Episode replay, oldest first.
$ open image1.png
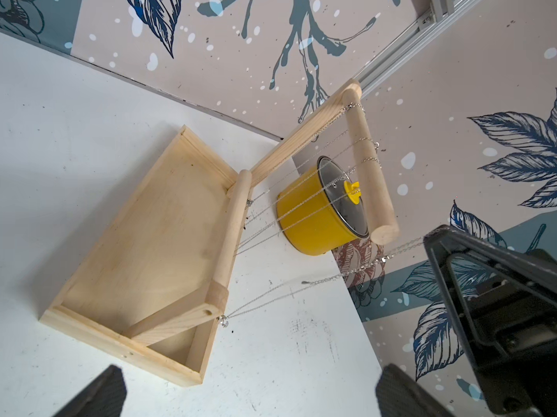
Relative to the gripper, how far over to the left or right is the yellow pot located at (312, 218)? Right: 115 millimeters
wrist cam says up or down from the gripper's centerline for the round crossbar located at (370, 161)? Up
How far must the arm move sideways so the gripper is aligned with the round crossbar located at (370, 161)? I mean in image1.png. Right: 95 millimeters
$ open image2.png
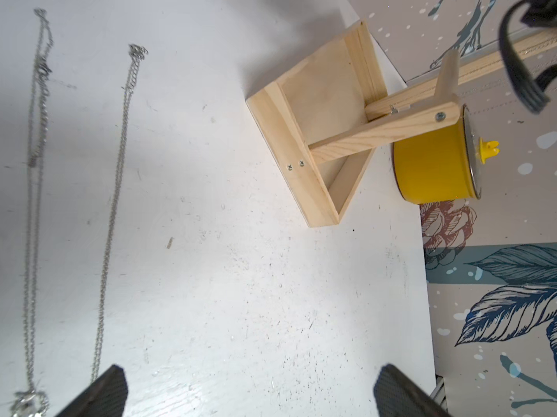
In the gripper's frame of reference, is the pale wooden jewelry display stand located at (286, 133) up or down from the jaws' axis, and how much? Up: 50 millimeters
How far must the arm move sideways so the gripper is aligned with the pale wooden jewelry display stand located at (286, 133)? Right: 35 millimeters
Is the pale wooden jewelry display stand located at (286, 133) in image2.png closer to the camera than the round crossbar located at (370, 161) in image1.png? No
